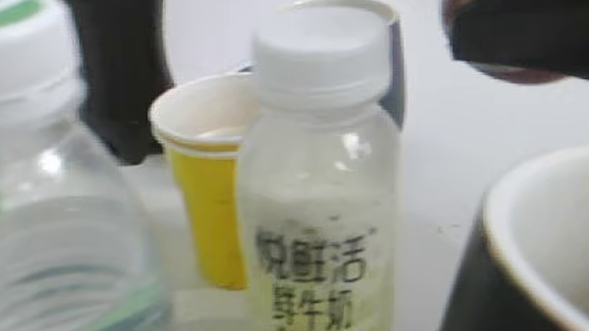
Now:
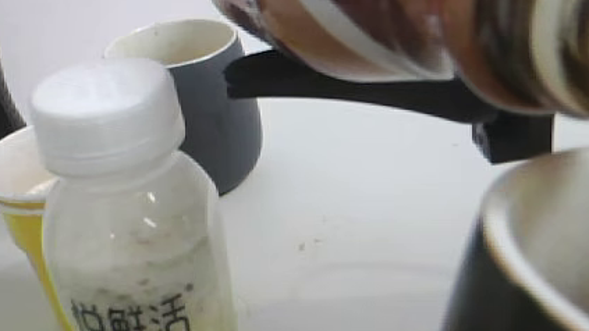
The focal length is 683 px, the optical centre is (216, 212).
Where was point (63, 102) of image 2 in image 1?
[284, 39]
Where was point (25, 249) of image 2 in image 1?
[185, 189]
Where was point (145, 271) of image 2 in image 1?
[336, 208]
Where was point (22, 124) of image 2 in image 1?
[175, 83]
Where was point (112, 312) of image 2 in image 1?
[296, 243]
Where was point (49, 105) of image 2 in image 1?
[276, 39]
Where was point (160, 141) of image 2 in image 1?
[369, 86]
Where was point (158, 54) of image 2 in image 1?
hidden
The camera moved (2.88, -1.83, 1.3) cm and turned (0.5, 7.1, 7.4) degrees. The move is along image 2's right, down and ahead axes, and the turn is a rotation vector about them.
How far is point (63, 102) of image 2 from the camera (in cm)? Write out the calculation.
In image 1: (284, 39)
Lens distortion: small
With the camera's turn undone = (284, 39) rotated by (-0.5, -7.1, -7.4) degrees = (177, 44)
Parallax in x = 177 - 63 = 114 px
Pixels from centre = 177 - 216 = -39 px
Depth = (focal length × move right - pixels from centre × move ahead) / parallax = (683 × 2.88 - (-39) × 1.3) / 114 = (1967.04 - (-50.7)) / 114 = 2017.74 / 114 = 17.7 cm
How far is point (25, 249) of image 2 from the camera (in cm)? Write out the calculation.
In image 1: (185, 189)
Lens distortion: small
With the camera's turn undone = (185, 189) rotated by (-0.5, -7.1, -7.4) degrees = (97, 204)
Parallax in x = 97 - 25 = 72 px
Pixels from centre = 97 - 216 = -119 px
Depth = (focal length × move right - pixels from centre × move ahead) / parallax = (683 × 2.88 - (-119) × 1.3) / 72 = (1967.04 - (-154.7)) / 72 = 2121.74 / 72 = 29.5 cm
